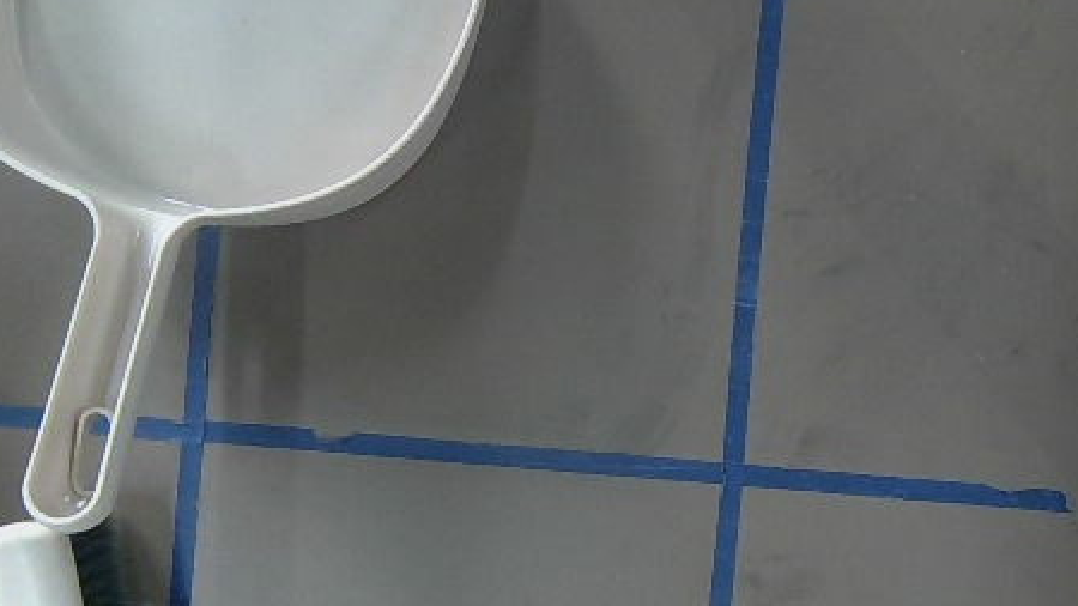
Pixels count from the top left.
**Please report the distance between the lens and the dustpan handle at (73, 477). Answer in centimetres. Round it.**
45 cm

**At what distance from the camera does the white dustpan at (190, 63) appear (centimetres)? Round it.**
50 cm

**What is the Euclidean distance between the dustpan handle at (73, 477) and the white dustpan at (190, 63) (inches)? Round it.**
8 in

